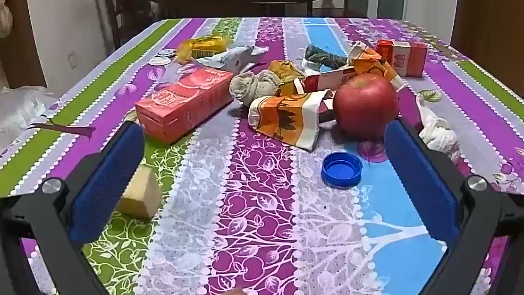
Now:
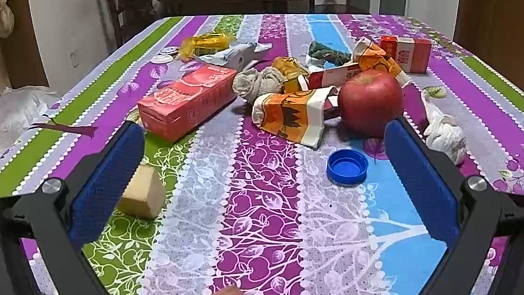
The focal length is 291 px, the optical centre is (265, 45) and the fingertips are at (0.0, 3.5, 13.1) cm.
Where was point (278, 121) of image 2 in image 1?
[274, 123]
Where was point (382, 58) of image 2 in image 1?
[377, 62]
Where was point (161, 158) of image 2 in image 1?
[157, 159]
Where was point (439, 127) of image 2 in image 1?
[433, 131]
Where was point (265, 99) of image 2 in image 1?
[261, 102]
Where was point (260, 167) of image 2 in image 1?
[255, 169]
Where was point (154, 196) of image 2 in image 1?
[151, 196]
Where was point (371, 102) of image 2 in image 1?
[366, 106]
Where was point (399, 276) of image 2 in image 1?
[391, 277]
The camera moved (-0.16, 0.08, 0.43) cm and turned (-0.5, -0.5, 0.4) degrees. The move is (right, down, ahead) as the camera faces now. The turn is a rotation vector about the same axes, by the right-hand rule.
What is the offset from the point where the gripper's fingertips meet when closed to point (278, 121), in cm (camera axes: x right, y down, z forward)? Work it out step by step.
Same point in image 1: (274, 123)
Lens distortion: small
With the camera's turn undone = (274, 123) rotated by (0.5, 0.5, -0.4) degrees = (277, 120)
Parallax in x = 277 − 278 = -1 px, too small to triangulate
Depth by eye ≈ 31.0 cm
Right of the camera ≈ 1.4 cm
Down from the camera ≈ 8.3 cm
From the fingertips = (right, down, depth) − fingertips = (1.4, 8.3, 31.0) − (0.0, 3.5, 13.1) = (1.4, 4.8, 17.9) cm
Between the fingers? no
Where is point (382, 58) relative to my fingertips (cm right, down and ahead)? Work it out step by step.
Same point in image 1: (377, 62)
Lens distortion: small
With the camera's turn undone = (377, 62) rotated by (0.5, 0.5, -0.4) degrees = (380, 59)
Parallax in x = 380 − 382 = -2 px, too small to triangulate
Depth by eye ≈ 33.2 cm
Right of the camera ≈ 14.1 cm
Down from the camera ≈ 1.6 cm
From the fingertips = (right, down, depth) − fingertips = (14.1, 1.6, 33.2) − (0.0, 3.5, 13.1) = (14.1, -1.9, 20.1) cm
Between the fingers? no
